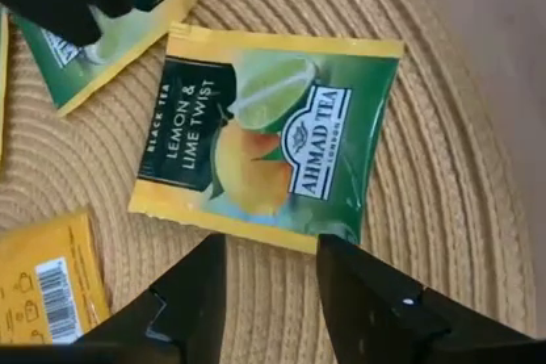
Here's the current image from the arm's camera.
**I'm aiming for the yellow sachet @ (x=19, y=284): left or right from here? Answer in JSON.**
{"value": "left"}

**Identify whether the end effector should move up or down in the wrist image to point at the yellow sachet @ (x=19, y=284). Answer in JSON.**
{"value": "down"}

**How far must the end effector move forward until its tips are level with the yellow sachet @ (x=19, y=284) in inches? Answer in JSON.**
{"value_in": 1.6}

